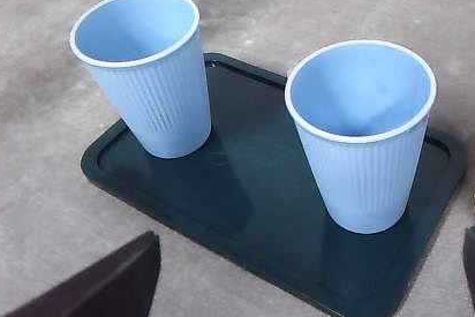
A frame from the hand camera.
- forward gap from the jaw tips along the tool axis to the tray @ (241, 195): 8.6 inches
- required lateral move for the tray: left
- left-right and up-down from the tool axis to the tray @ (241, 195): left by 2.0 inches, down by 4.3 inches
